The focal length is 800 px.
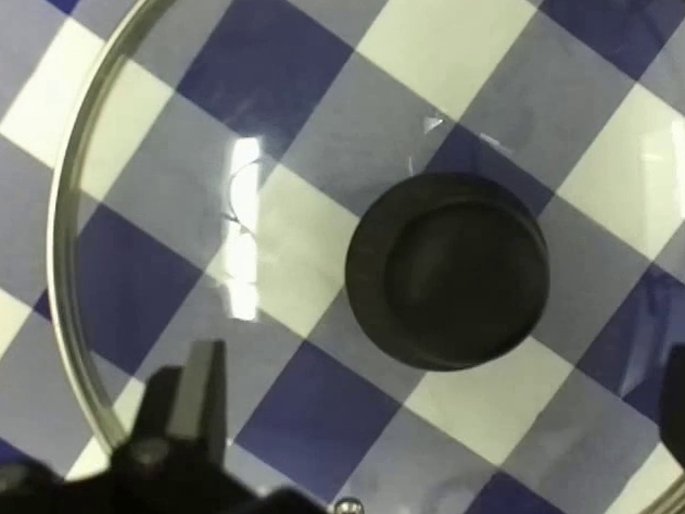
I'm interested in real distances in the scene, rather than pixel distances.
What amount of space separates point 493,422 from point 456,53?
0.410ft

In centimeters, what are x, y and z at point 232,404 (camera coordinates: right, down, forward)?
(-3.8, 5.1, 27.0)

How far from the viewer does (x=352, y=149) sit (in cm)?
26.5

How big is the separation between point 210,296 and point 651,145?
6.10 inches

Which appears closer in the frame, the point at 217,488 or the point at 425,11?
the point at 217,488

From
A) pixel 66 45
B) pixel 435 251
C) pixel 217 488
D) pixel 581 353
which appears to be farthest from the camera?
pixel 581 353

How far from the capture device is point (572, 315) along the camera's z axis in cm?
27.6

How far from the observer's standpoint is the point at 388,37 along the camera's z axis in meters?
0.26

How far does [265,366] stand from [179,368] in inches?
5.00

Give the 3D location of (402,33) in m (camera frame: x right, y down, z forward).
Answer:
(0.019, -0.072, 0.262)

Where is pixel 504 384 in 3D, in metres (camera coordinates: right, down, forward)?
(0.055, 0.044, 0.277)

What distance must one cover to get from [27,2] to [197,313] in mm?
114

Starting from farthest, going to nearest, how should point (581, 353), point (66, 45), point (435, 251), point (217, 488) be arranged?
point (581, 353)
point (66, 45)
point (435, 251)
point (217, 488)

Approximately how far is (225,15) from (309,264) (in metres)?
0.09

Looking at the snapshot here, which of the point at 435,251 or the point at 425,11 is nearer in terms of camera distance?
the point at 435,251

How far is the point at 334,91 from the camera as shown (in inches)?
10.32

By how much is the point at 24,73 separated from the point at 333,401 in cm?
14.9

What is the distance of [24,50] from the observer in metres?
0.25

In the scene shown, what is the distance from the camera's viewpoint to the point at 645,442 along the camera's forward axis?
28.4cm

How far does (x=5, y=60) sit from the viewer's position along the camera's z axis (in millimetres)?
253

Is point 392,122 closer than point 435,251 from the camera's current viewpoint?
No

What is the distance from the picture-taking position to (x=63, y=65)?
255 mm

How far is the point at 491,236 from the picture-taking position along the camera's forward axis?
207 millimetres
